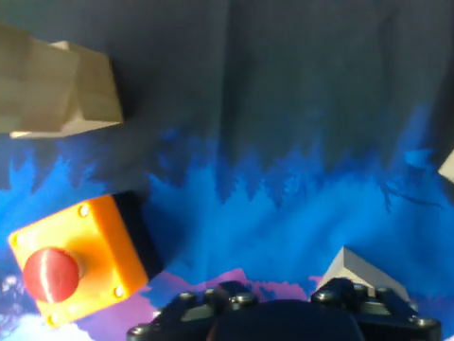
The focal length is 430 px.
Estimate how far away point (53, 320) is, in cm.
32.1
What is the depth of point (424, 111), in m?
0.34
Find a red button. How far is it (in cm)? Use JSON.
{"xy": [72, 260], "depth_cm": 29.3}
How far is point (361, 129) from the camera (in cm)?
34.7
